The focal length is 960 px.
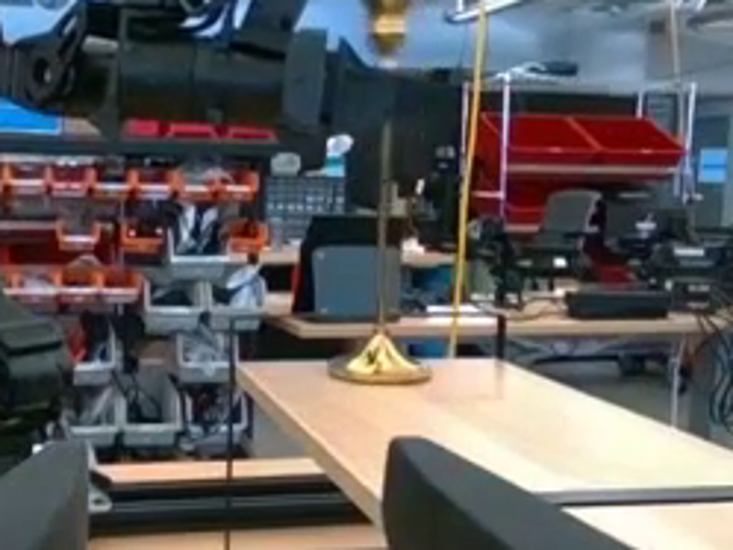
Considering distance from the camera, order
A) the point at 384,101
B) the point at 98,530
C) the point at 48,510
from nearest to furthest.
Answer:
the point at 48,510, the point at 384,101, the point at 98,530

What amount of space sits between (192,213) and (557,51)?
352.4cm

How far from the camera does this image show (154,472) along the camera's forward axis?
0.850 metres

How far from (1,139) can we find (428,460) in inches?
91.47

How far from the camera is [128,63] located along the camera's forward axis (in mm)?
589

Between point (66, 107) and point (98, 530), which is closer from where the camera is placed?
point (66, 107)

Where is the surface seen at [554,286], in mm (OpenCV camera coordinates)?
(546, 39, 3102)

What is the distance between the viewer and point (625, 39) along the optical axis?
5.523m

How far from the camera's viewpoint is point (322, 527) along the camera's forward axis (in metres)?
0.770

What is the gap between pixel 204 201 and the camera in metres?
2.381

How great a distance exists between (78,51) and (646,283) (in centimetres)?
265.6

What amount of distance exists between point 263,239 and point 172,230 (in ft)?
0.800

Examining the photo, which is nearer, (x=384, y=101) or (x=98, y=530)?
(x=384, y=101)

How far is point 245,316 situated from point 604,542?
7.559 feet

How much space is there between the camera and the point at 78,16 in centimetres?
59.8

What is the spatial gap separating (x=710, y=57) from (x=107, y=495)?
5.360 metres

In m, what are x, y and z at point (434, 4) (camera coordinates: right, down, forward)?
(0.318, -1.414, 5.250)

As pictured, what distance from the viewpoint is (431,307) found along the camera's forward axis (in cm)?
265.6

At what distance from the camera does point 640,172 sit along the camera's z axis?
14.769ft

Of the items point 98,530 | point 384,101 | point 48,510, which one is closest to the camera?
point 48,510

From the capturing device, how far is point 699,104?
5557 mm

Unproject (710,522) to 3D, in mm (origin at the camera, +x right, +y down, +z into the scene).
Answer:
(127, 95, 398)
